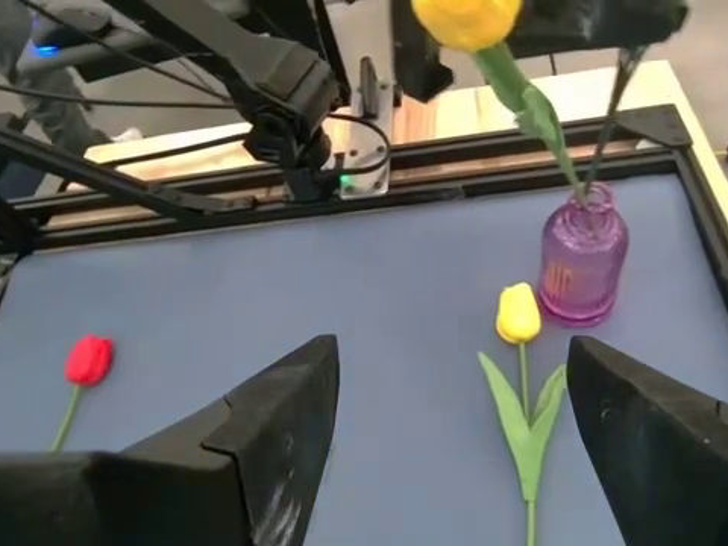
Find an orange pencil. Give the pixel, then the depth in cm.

There isn't an orange pencil in this view.

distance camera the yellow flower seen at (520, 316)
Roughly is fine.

~38 centimeters

